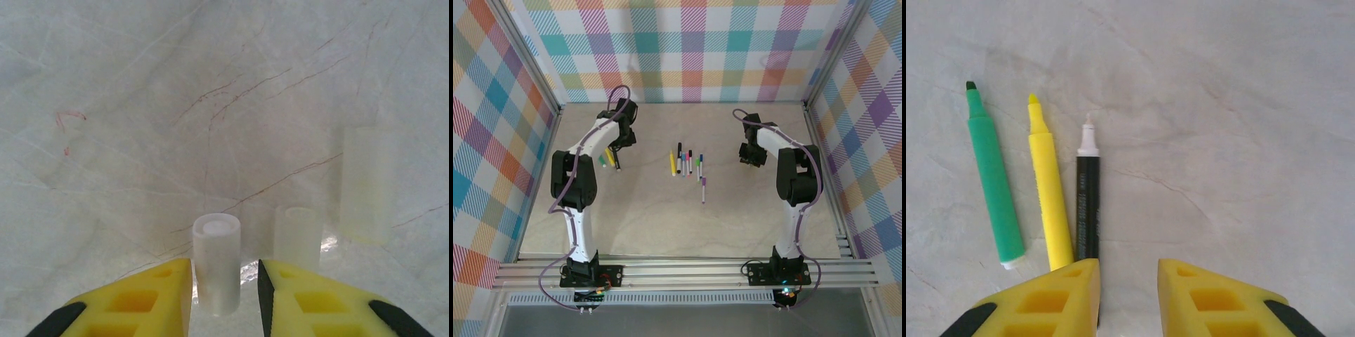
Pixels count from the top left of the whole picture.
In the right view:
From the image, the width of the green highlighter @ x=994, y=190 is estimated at 16 mm.
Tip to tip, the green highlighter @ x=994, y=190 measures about 119 mm.
